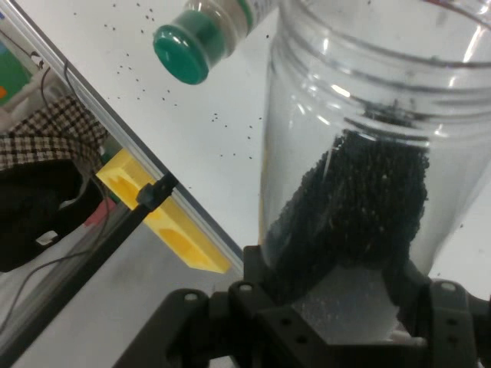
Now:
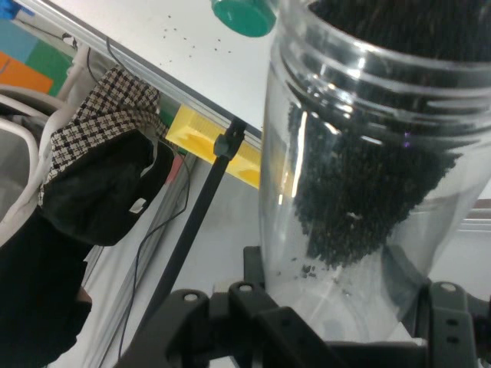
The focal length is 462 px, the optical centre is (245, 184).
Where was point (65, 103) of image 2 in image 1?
[8, 115]
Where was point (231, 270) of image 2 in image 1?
[124, 332]
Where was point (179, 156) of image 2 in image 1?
[109, 200]
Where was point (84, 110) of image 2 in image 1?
[24, 125]
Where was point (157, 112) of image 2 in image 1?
[100, 152]
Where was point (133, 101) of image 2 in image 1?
[77, 132]
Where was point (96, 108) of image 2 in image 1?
[36, 127]
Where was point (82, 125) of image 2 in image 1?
[16, 139]
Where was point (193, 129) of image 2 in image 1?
[125, 173]
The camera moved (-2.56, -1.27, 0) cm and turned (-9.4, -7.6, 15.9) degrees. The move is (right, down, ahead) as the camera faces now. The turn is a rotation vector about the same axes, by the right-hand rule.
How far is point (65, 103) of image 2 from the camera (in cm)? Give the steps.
Same point in image 1: (8, 115)
Lens distortion: small
Corrected for the turn = (8, 115) rotated by (9.4, 7.6, -15.9) degrees = (56, 101)
Shift in x = 56 − 65 = -9 px, too small to triangulate
Depth ≈ 133.6 cm
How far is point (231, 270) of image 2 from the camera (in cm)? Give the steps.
Same point in image 1: (124, 332)
Lens distortion: small
Corrected for the turn = (124, 332) rotated by (9.4, 7.6, -15.9) degrees = (223, 268)
Shift in x = 223 − 231 = -8 px, too small to triangulate
Depth ≈ 155.4 cm
